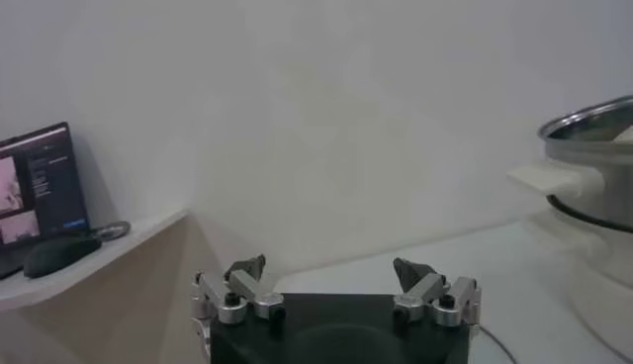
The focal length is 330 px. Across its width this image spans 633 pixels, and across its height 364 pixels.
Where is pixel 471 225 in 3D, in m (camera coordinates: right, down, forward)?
(0.312, 0.085, 0.660)

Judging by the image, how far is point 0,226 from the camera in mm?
744

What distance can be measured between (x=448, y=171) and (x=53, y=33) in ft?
2.867

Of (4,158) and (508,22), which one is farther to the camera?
(4,158)

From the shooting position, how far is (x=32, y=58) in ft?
2.313

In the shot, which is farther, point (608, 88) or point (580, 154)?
point (608, 88)

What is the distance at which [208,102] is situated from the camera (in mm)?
676

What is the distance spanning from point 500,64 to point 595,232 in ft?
1.372

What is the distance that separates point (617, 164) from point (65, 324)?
1159mm

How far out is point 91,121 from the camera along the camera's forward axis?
72.0 centimetres

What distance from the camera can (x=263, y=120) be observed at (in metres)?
0.668

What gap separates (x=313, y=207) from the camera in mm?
697

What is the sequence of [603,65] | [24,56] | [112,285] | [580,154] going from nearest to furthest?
1. [580,154]
2. [603,65]
3. [24,56]
4. [112,285]

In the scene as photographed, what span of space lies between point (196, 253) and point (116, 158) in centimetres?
28.1

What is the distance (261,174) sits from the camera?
0.696 m

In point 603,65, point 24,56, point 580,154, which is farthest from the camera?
point 24,56

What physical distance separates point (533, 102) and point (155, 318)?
977mm

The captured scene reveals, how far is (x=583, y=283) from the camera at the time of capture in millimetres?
340

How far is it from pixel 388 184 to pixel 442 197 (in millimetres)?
112

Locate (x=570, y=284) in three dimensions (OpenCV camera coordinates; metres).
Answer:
(0.337, 0.135, 0.431)

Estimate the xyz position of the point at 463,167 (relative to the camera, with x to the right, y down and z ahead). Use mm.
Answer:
(287, -31, 640)

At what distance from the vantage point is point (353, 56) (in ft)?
2.033

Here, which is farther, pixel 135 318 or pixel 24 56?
pixel 135 318
